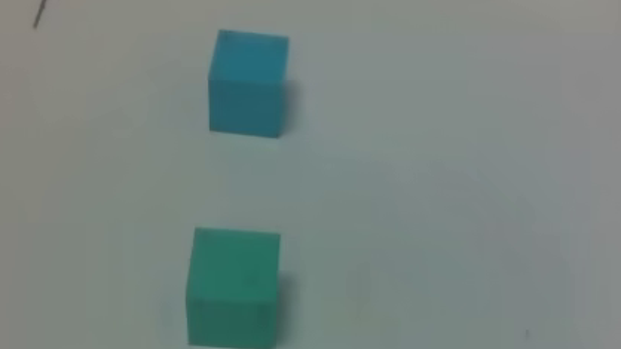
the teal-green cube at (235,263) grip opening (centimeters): 4.0
